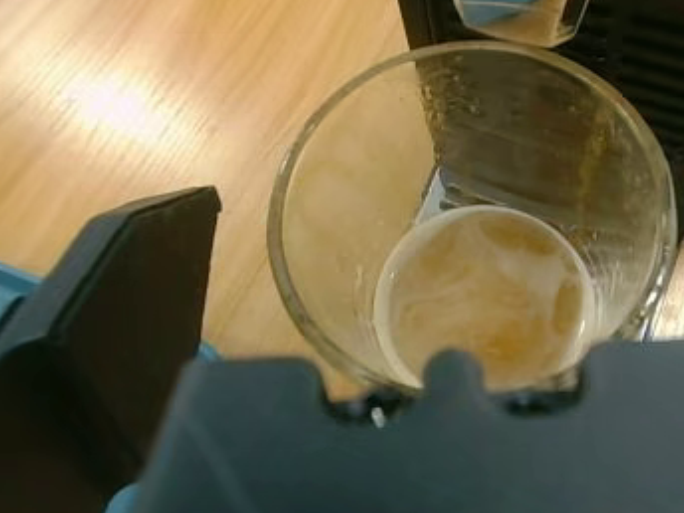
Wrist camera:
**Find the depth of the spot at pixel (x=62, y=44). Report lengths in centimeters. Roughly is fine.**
31 centimeters.

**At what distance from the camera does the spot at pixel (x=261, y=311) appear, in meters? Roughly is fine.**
0.22 meters.

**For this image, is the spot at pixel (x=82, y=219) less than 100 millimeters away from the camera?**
No.

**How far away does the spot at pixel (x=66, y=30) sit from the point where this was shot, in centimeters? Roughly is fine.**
31 centimeters.

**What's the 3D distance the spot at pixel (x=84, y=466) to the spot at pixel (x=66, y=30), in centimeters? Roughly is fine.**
28 centimeters.

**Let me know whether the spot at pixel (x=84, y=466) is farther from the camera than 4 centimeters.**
Yes.

